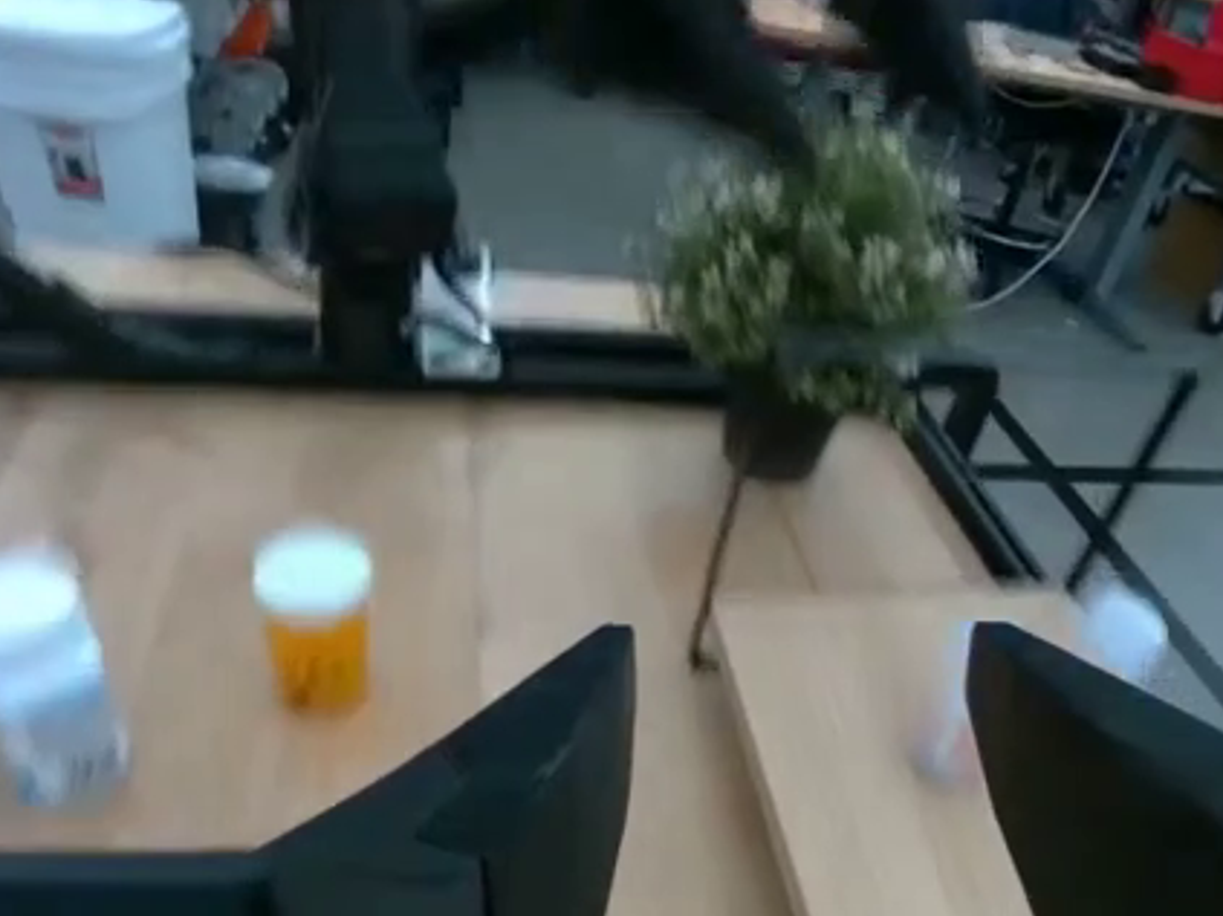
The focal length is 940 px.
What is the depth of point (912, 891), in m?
0.334
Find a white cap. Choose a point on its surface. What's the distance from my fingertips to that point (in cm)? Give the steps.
Where the fingertips would meet: pixel (800, 656), depth ~ 10.9 cm
White cap: pixel (310, 562), depth ~ 37.7 cm
Forward = object depth - fingertip depth = 37.7 - 10.9 = 26.8 cm
Right of the fingertips ~ -17.2 cm
Down from the fingertips ~ 0.8 cm
Straight-line distance = sqrt(forward**2 + right**2 + down**2) = sqrt(26.8**2 + (-17.2)**2 + 0.8**2) = 31.9 cm
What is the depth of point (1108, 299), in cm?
311.5
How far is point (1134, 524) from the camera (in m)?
2.166
